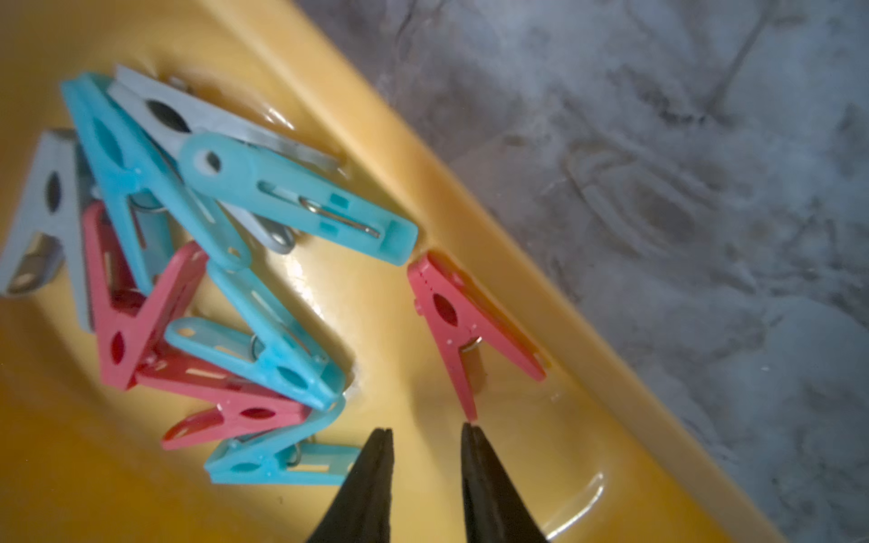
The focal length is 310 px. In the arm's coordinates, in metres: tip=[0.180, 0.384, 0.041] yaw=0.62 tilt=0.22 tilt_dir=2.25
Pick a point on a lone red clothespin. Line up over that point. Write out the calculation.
Lone red clothespin: at (451, 314)
Going straight down, the gripper lands at: (431, 401)
Gap right in the image ≈ 0.007 m
Gap up in the image ≈ 0.036 m
Image right, in the arm's axes = (cos(yaw), sin(yaw)) = (cos(0.62), sin(0.62)) = (0.814, 0.581)
Image up, in the arm's axes = (-sin(yaw), cos(yaw)) = (-0.581, 0.814)
Move = gap right · image right + gap up · image up = 0.007 · (0.814, 0.581) + 0.036 · (-0.581, 0.814) = (-0.015, 0.033) m
Target = tip + move = (0.180, 0.384) + (-0.015, 0.033) = (0.165, 0.417) m
Length of the move = √((-0.015)² + 0.033²) = 0.036 m
Already lined up (within 0.02 m)? 0.036 ≥ 0.02, so no
